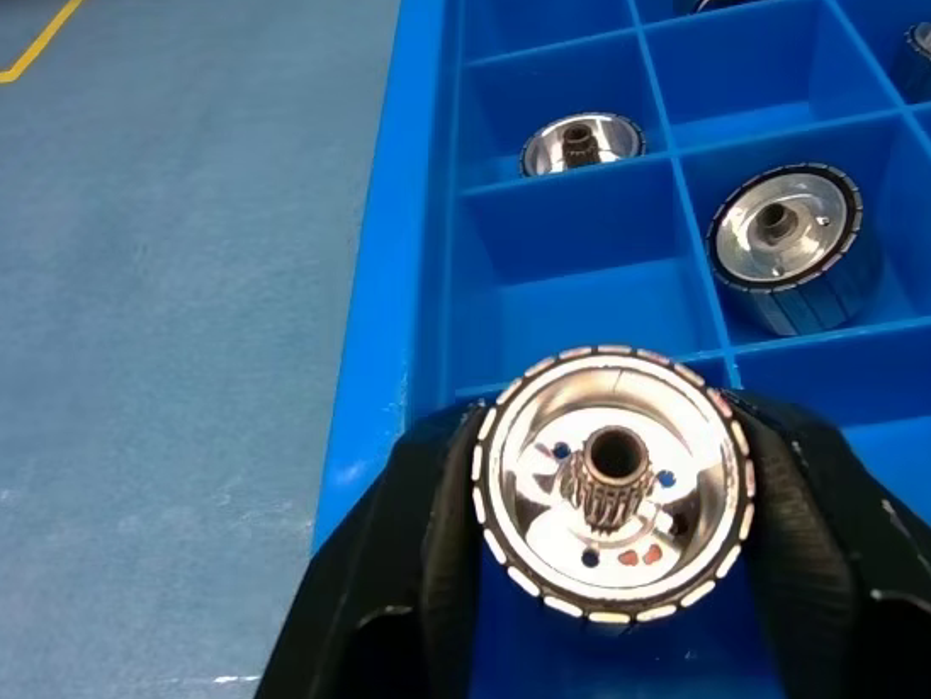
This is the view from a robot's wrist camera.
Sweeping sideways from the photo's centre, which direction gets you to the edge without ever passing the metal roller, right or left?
Left.
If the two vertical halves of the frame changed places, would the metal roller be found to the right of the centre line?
No.
